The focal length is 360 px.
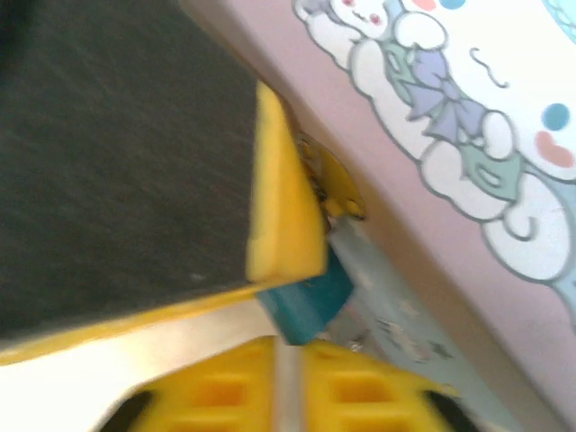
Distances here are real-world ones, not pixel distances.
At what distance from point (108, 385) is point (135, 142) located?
11.2cm

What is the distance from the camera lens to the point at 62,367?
119 millimetres

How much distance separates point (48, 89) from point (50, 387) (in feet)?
0.389

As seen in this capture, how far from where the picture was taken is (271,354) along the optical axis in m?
0.079

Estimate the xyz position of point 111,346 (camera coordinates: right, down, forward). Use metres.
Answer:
(-0.062, 0.044, 0.123)

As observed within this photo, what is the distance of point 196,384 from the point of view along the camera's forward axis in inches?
2.67

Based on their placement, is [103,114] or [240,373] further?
[240,373]

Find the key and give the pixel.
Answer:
(286, 388)

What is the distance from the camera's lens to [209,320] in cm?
13.0

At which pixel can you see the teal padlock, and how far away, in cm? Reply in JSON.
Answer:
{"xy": [306, 298], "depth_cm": 8.1}

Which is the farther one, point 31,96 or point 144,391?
point 144,391

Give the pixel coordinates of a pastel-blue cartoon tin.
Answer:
(468,135)

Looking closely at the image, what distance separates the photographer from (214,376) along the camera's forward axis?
0.232 ft

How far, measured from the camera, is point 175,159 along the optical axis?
43mm

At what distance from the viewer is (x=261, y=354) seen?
0.080 meters

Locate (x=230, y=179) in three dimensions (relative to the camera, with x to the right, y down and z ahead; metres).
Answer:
(-0.008, -0.005, 0.048)

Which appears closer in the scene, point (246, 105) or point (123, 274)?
point (123, 274)

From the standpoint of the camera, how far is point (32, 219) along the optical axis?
32 mm
